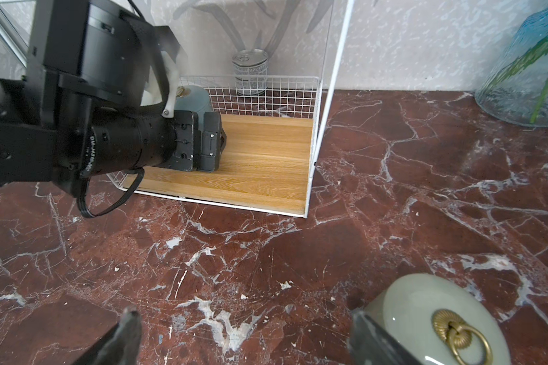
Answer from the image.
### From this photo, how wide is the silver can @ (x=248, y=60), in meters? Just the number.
0.066

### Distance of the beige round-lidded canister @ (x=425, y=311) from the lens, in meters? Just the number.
0.159

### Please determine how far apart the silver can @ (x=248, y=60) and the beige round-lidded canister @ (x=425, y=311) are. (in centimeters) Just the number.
46.3

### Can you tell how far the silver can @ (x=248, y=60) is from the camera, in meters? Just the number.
0.463

